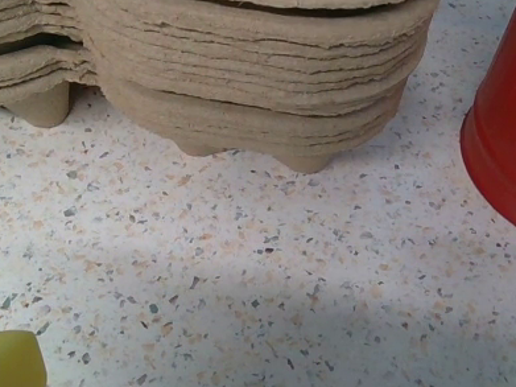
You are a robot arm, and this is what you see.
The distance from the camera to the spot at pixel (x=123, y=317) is 7 inches.
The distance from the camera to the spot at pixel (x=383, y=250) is 7 inches.
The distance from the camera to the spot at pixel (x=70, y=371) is 6 inches.
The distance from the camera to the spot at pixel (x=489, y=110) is 7 inches.
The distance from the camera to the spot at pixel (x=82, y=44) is 6 inches.
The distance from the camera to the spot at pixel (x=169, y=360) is 6 inches.
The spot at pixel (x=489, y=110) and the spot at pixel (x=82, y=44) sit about 6 inches from each other.
